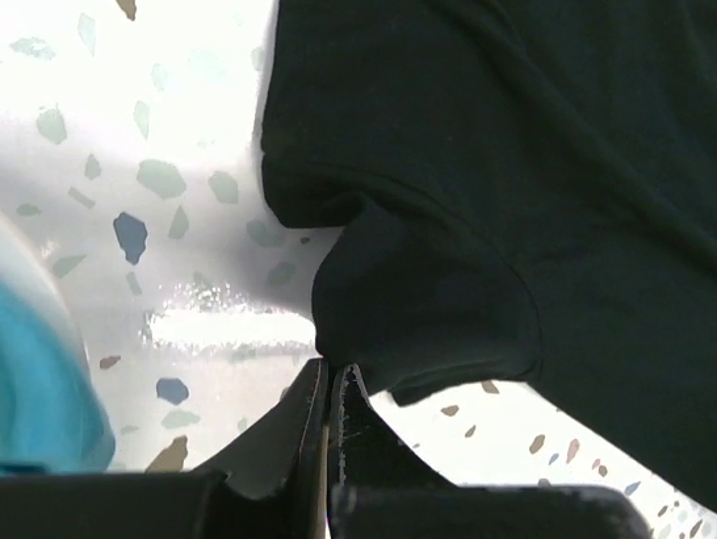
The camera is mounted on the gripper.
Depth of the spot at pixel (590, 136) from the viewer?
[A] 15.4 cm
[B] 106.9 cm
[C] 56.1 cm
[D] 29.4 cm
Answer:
[D] 29.4 cm
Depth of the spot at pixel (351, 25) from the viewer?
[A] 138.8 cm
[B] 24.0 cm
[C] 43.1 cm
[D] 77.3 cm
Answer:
[B] 24.0 cm
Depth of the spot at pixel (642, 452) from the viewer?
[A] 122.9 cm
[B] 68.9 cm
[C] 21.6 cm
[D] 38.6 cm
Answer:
[D] 38.6 cm
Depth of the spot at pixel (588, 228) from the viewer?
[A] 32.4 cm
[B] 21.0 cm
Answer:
[A] 32.4 cm
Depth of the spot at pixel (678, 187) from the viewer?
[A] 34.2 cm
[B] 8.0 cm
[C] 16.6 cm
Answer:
[A] 34.2 cm
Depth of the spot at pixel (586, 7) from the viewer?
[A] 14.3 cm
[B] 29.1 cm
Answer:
[B] 29.1 cm
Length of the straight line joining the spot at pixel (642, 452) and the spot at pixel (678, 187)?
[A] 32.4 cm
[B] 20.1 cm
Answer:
[B] 20.1 cm
